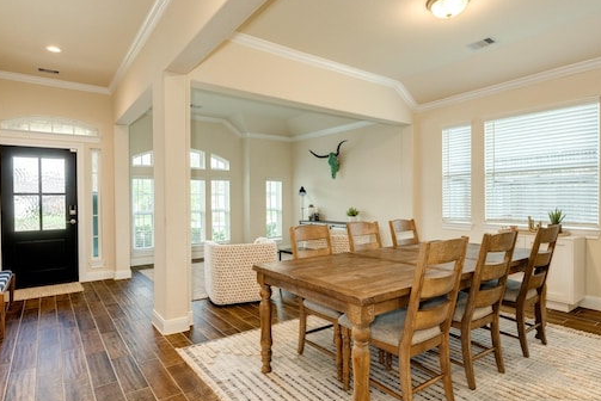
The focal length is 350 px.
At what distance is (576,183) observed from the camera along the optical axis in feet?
13.5

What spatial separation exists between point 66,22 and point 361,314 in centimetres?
380

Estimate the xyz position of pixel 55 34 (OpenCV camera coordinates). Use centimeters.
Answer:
(-254, -173, 357)

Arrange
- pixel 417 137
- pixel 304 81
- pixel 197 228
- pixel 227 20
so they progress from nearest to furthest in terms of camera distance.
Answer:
pixel 227 20 < pixel 304 81 < pixel 417 137 < pixel 197 228

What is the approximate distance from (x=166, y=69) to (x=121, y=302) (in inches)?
111

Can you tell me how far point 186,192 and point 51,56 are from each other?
2584mm

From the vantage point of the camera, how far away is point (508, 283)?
3033mm

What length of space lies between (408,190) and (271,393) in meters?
4.18

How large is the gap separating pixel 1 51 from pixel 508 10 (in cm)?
538

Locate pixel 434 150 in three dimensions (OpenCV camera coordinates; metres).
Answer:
(2.04, -0.76, 5.45)

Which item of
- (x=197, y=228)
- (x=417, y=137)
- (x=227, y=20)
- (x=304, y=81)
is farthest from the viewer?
(x=197, y=228)

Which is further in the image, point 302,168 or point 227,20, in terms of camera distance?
point 302,168

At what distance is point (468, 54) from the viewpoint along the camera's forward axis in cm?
425

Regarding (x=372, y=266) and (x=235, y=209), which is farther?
(x=235, y=209)

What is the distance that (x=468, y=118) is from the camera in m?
5.02

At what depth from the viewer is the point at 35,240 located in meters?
4.84

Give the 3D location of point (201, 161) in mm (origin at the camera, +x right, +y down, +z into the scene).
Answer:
(-2153, -841, 7558)

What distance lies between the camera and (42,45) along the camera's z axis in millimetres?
3830

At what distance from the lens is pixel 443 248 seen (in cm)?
189

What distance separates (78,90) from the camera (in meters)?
5.11

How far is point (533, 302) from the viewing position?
9.40 ft

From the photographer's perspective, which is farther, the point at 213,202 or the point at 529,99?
the point at 213,202

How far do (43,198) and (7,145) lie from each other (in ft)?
2.71
